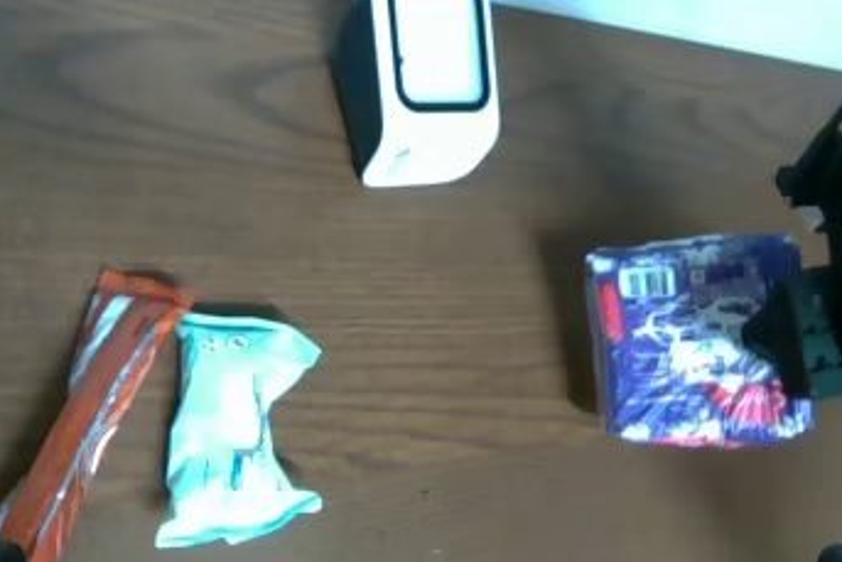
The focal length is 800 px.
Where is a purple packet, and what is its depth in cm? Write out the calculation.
Pixel: (691, 391)
Edges: (690, 240), (707, 445)
Apparent size = sqrt((707 - 690)**2 + (445 - 240)**2) = 206 px
Real size ~ 12.4 cm
Depth = focal length * real size / apparent size = 800 * 12.4 / 206 = 48.2 cm
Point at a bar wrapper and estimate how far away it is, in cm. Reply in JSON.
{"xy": [141, 305], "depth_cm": 41.5}
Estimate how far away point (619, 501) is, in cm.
56.0
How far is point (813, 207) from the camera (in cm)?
42.9
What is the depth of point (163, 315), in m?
0.41
